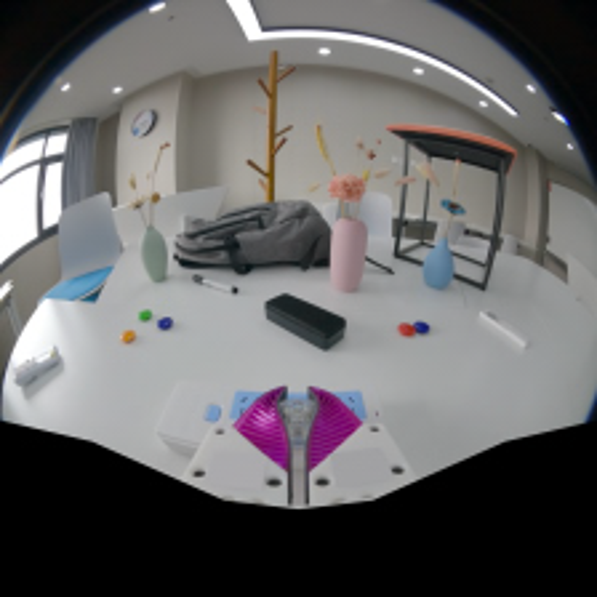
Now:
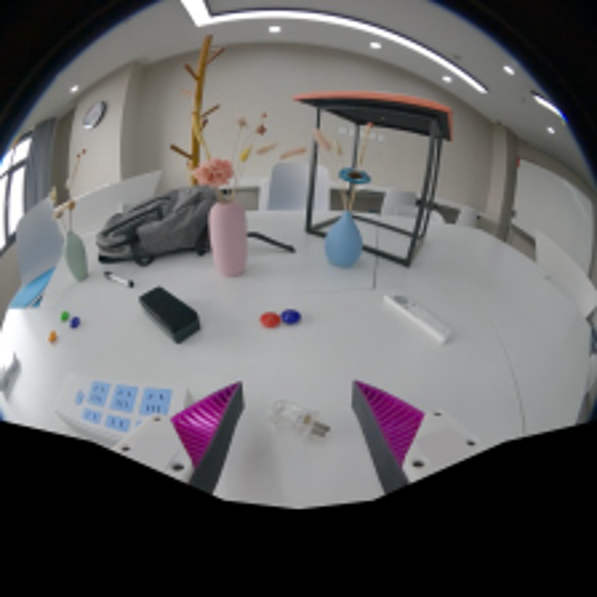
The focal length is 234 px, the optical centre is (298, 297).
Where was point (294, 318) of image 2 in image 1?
[424, 329]
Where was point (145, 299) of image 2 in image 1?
[274, 305]
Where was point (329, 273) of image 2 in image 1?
[430, 293]
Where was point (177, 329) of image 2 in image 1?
[330, 334]
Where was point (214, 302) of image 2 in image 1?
[344, 313]
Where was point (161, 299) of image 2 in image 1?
[297, 306]
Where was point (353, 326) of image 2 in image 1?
[466, 336]
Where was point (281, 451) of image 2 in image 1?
[452, 434]
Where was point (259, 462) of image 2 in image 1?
[440, 446]
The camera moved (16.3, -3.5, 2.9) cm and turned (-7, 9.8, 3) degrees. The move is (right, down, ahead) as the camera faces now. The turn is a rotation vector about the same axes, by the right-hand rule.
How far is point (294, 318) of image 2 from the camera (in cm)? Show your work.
Same point in image 1: (424, 329)
Lens distortion: too large to triangulate
Depth by eye ≈ 36.4 cm
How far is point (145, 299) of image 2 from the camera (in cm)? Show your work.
Same point in image 1: (274, 305)
Lens distortion: too large to triangulate
Depth by eye ≈ 34.1 cm
